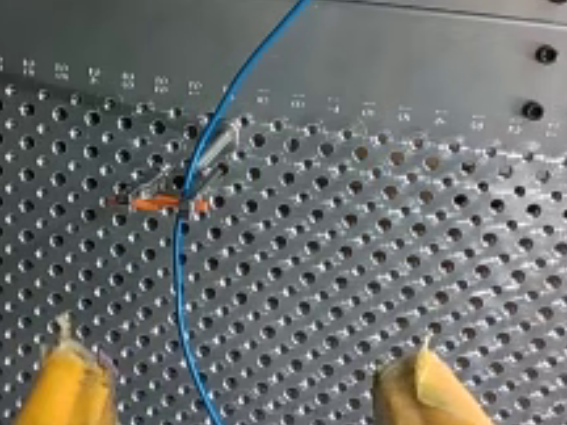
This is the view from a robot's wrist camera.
Need depth of the point at (557, 421) from the camera. Measure in inches. Reply in plain English.
Looking through the camera, the point at (557, 421) is about 19.4 in away.
Using depth, how far is the point at (455, 282) from the point at (295, 397) (inches)? Reply in plain English.
From the point at (455, 282) to the point at (295, 397) it is 5.0 in.
Distance of the point at (119, 216) from the lens (inches)? Reply in plain English.
In this image, the depth of the point at (119, 216) is roughly 19.1 in.
is the point at (455, 282) closer than 10 in to the camera
no
depth from camera for the point at (565, 161)
Measure in inches. Reply in plain English.
In this image, the depth of the point at (565, 161) is roughly 17.9 in.
Can you tell how far the point at (255, 360) is from the camera (inches)? Reply in plain English.
The distance from the camera to the point at (255, 360) is 19.7 in.
